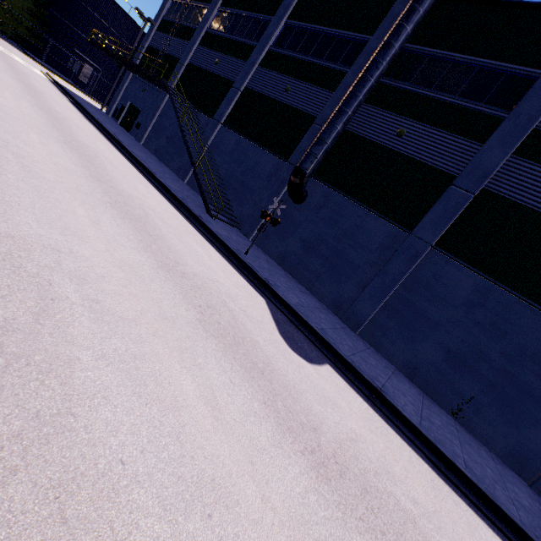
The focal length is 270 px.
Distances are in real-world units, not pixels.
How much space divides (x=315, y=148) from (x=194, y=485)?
13.8m

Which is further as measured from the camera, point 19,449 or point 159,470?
point 159,470

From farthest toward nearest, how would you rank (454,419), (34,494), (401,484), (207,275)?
(454,419) → (207,275) → (401,484) → (34,494)

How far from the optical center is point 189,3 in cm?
2405

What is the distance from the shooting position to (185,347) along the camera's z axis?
4391mm

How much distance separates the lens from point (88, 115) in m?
20.3

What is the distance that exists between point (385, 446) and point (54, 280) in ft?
22.4

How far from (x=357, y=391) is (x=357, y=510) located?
377 cm

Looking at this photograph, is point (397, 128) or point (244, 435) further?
point (397, 128)

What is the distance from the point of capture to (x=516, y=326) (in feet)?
31.8

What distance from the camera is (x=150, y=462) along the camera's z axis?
2.59 meters

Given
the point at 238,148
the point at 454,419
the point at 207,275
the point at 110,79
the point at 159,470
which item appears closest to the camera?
the point at 159,470

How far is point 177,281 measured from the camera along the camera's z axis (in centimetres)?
622

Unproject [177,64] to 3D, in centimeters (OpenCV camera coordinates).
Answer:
(-788, -1751, 2302)

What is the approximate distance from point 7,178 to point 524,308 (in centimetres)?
1529

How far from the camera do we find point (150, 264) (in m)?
6.12

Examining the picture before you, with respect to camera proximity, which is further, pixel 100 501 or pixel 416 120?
pixel 416 120

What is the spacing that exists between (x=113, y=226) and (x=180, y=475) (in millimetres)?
5821

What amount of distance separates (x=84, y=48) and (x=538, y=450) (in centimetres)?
5771

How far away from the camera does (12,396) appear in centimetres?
235

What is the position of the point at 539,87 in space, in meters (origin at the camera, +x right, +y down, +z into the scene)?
(10.28, -6.99, 10.33)

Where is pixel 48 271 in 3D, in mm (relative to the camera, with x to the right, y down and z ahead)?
(-3204, 18, 3906)

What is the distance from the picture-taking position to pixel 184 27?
23844 millimetres
